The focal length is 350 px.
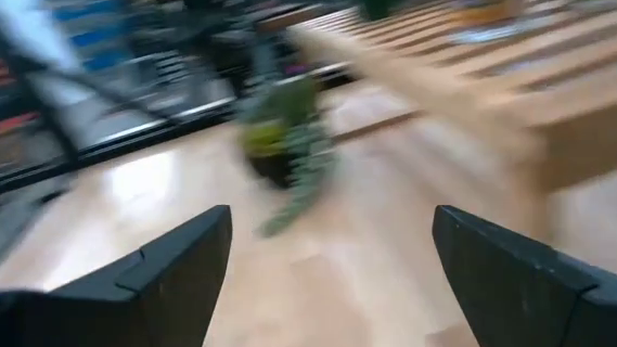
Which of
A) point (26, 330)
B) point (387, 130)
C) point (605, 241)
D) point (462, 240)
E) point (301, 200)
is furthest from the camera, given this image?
point (387, 130)

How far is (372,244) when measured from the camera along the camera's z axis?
30.3 centimetres

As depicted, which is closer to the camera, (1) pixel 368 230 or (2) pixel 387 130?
(1) pixel 368 230

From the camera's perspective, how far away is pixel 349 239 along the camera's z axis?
0.316 metres

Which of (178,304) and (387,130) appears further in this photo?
(387,130)

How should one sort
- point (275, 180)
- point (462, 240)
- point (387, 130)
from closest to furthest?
point (462, 240)
point (275, 180)
point (387, 130)

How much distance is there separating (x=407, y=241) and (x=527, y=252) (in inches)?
9.01

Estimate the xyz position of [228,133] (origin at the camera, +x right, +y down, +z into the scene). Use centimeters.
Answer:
(-13.9, -6.9, 60.5)

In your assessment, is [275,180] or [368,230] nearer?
[368,230]

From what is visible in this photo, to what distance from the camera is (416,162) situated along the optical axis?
390mm

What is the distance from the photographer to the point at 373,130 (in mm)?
476

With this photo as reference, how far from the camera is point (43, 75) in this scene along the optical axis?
626 millimetres

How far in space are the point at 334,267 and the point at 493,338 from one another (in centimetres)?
21.5

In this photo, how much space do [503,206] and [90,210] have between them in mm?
514

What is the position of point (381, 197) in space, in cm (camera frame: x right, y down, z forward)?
(7.2, 2.4, 35.2)

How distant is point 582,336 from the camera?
0.060 meters

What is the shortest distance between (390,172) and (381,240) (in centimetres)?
10.2

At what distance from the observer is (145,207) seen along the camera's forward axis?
458 millimetres

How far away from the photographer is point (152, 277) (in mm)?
62

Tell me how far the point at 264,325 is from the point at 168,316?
21.1 centimetres

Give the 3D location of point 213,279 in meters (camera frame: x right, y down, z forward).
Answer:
(-0.024, 0.027, 0.089)

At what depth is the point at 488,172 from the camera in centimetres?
34.3
